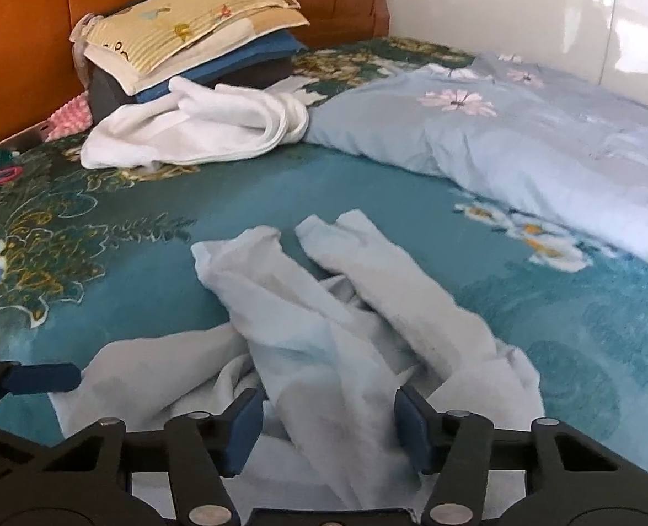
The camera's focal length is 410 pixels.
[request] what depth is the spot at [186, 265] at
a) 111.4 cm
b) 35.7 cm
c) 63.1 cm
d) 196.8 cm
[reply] b
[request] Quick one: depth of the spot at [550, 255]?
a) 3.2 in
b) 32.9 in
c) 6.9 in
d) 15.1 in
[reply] d
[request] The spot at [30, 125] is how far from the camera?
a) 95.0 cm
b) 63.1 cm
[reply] b
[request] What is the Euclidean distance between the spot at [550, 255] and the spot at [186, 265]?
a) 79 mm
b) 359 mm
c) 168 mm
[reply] b
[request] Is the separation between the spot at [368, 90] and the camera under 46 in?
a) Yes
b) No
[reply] a
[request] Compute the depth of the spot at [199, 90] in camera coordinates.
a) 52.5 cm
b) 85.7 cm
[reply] a
